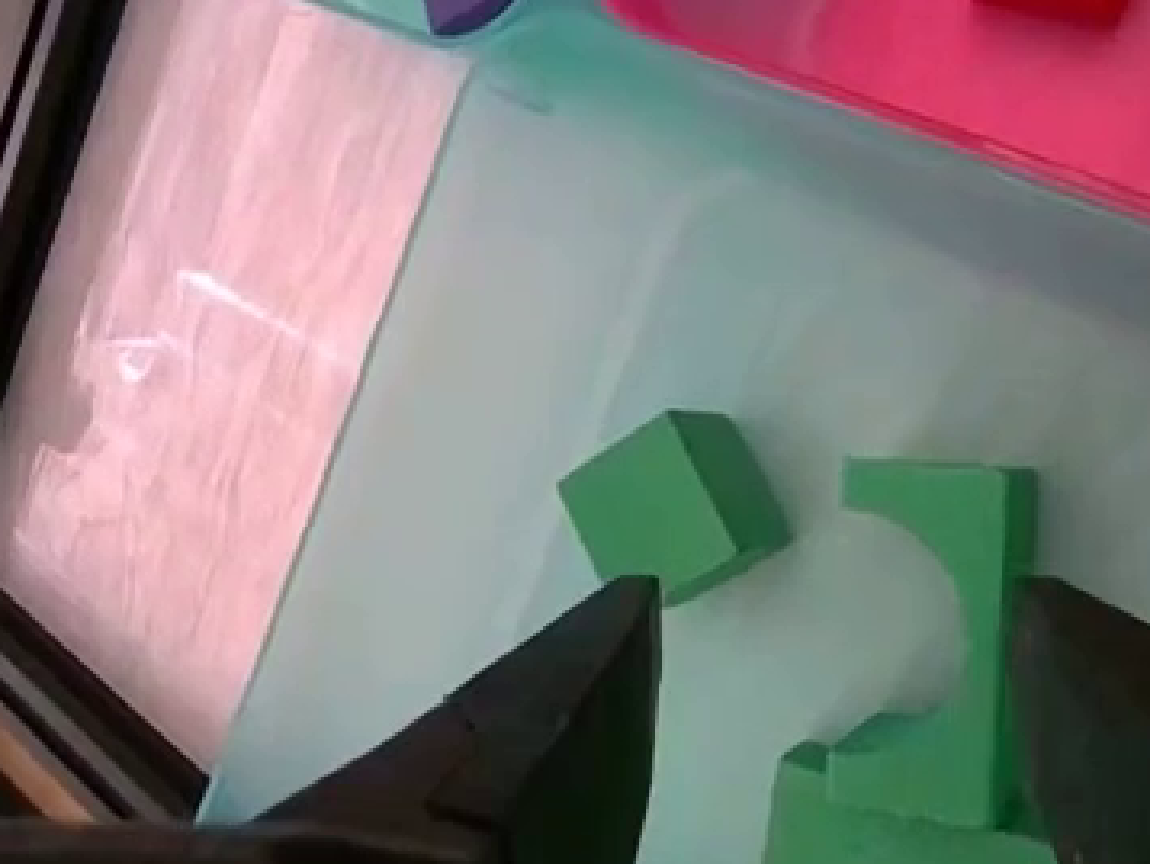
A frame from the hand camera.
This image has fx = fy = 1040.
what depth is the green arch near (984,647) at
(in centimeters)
17.9 cm.
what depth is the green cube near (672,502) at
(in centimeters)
20.1 cm.
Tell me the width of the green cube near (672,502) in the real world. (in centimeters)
3.9 cm.
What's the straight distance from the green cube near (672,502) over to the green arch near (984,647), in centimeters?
6.3 cm.
